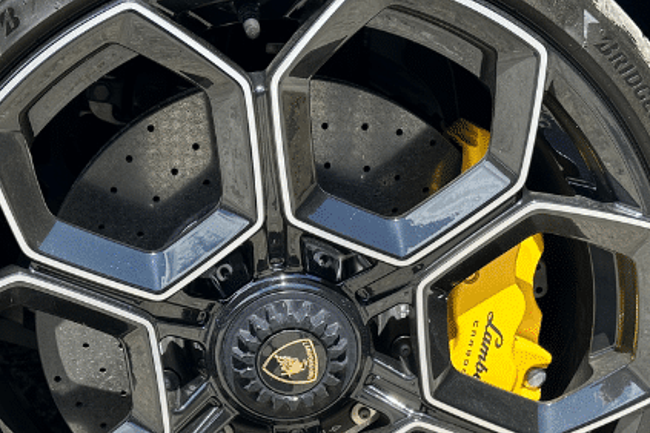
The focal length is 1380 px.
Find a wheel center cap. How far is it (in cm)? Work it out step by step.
Location: (288, 352)
Edges: (218, 370), (361, 332)
Span in the image = sqrt((361 - 218)^2 + (370 - 332)^2) = 148 px
True span ≈ 10.3 cm
Depth = focal length * true span / span in the image = 1380 * 10.3 / 148 = 96.0 cm
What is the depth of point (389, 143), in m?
1.015
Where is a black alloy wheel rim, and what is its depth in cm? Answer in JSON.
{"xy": [251, 264], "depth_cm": 96.7}
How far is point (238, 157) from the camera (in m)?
0.923
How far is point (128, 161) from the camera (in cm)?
99.9
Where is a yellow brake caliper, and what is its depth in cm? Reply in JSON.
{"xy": [475, 353], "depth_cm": 103.6}
